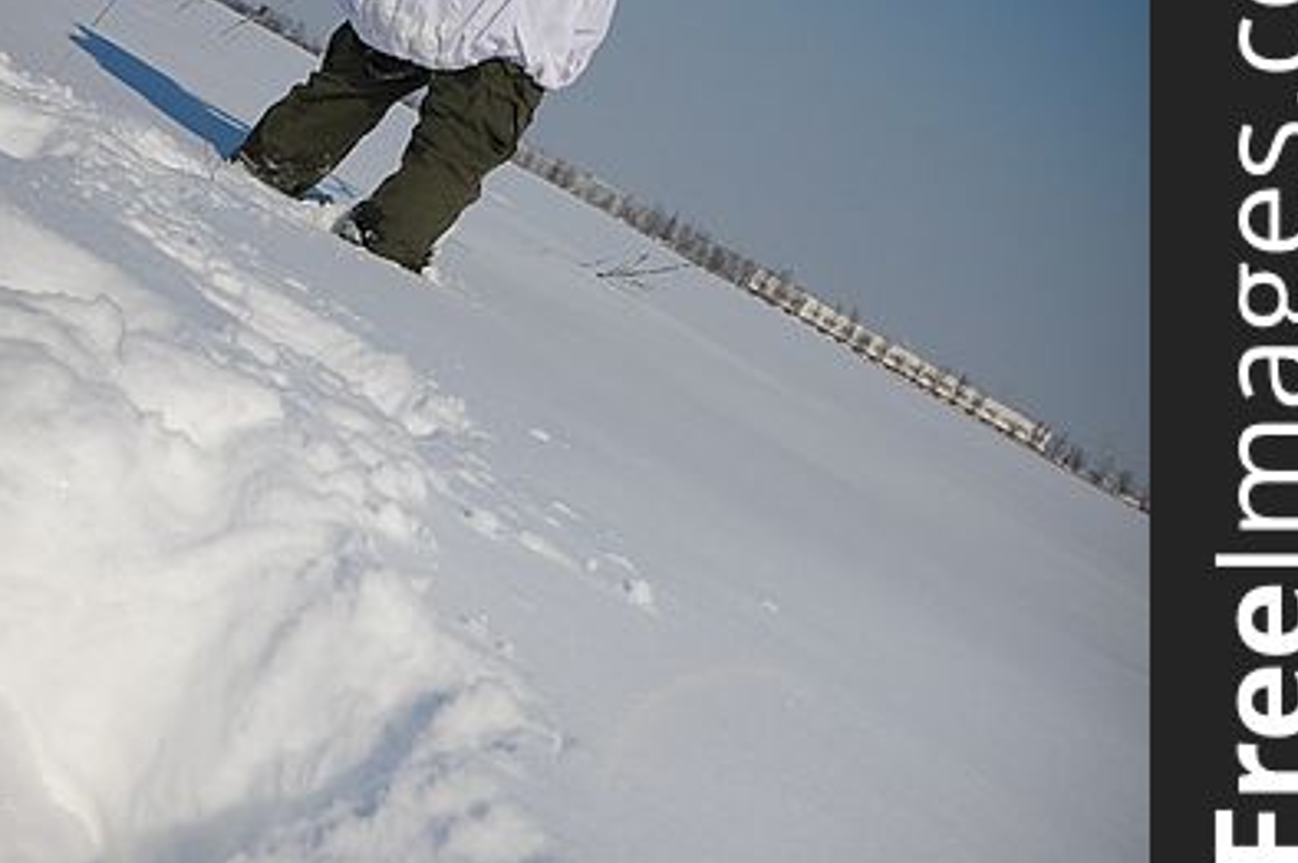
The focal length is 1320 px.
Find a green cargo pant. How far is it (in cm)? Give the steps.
Position in the image: (433, 146)
Endpoints: (242, 143), (522, 133)
Size in the image = sqrt((522 - 242)^2 + (143 - 133)^2) = 280 px
Physical size ≈ 58.0 cm
Distance = focal length * physical size / size in the image = 1320 * 58.0 / 280 = 273.4 cm
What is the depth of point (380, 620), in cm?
132.8
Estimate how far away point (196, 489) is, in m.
1.42
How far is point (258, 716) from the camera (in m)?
1.26
